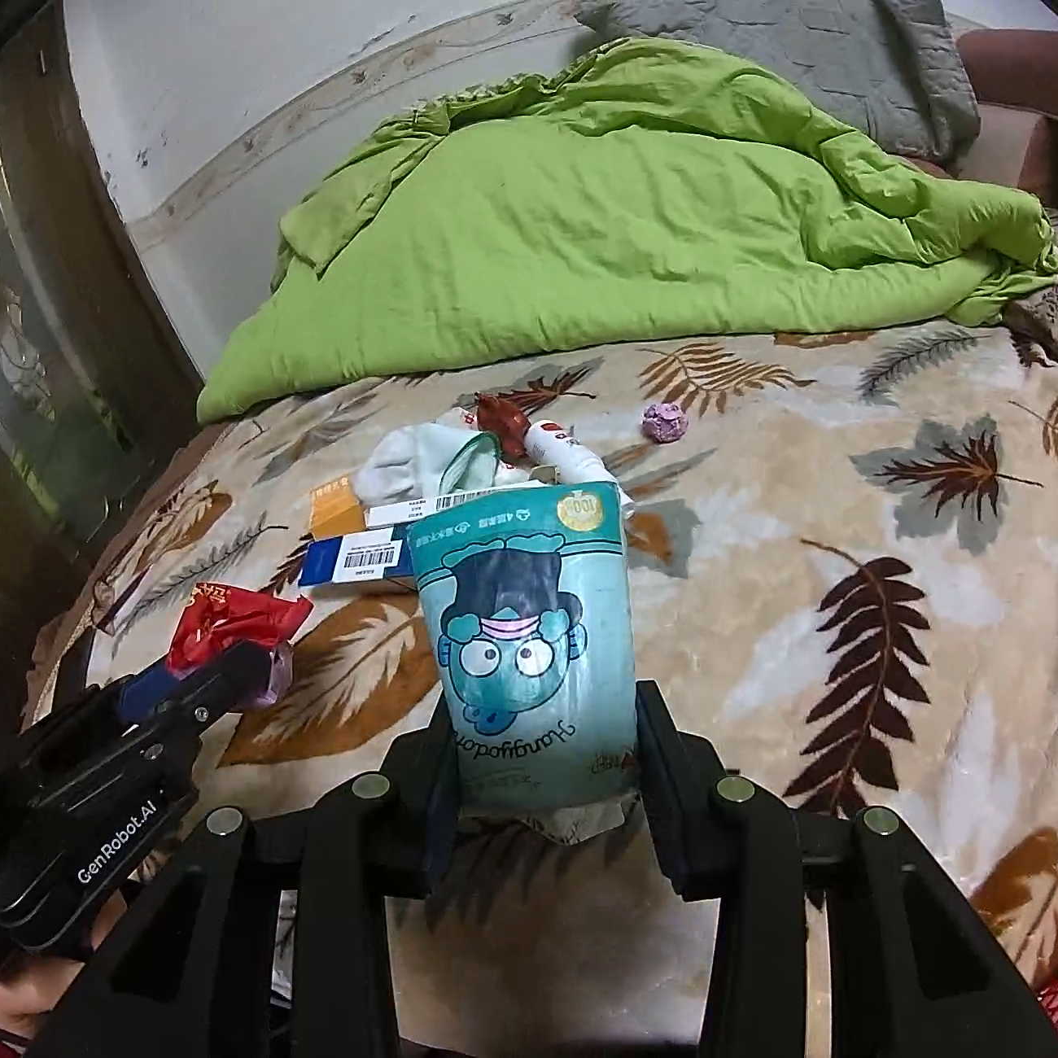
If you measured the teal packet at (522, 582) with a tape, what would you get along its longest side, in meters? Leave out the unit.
0.070
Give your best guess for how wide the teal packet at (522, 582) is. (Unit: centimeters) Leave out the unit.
4.2
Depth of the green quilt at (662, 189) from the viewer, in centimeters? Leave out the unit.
47.8
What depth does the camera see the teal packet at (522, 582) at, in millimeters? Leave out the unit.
105
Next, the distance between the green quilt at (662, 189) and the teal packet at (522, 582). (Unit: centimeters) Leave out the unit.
61.4
